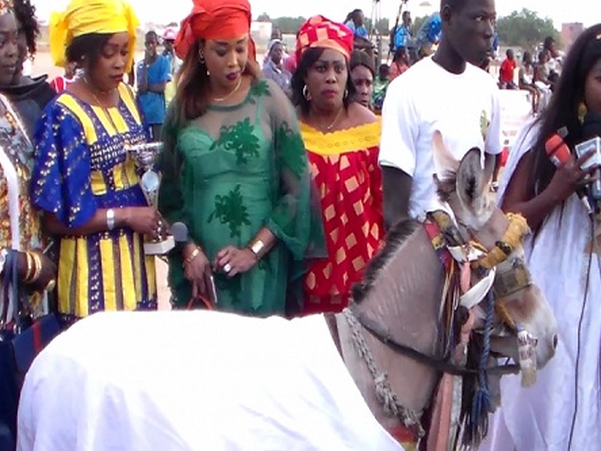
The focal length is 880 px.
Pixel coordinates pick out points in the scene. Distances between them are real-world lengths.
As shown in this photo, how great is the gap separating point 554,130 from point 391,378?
146 centimetres

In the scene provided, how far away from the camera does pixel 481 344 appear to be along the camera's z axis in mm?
2679

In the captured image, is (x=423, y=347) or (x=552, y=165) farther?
(x=552, y=165)

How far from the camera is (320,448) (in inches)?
90.1

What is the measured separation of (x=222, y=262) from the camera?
386 cm

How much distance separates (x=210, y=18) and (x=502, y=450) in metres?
2.26

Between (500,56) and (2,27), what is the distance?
3588cm

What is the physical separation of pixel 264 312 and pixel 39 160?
1202 millimetres

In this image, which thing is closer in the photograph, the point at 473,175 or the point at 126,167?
the point at 473,175

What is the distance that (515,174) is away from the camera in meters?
3.63

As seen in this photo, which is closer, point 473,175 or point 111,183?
point 473,175

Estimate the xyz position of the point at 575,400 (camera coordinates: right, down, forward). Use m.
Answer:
(1.07, 0.68, 3.45)

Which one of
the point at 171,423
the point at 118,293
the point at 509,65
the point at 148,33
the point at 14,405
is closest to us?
the point at 171,423

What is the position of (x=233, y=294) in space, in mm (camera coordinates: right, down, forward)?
(-303, 312, 3997)

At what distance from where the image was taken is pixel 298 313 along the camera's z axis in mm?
4346

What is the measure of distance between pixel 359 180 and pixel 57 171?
4.98ft

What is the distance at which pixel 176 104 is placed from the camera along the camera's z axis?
4.10 metres

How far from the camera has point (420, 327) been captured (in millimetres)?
2595

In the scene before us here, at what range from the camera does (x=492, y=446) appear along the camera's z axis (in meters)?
3.81

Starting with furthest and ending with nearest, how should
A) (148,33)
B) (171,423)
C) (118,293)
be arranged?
(148,33)
(118,293)
(171,423)

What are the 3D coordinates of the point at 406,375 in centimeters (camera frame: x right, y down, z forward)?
(31, 44, 257)

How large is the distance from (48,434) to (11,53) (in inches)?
66.4

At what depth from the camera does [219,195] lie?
3941mm
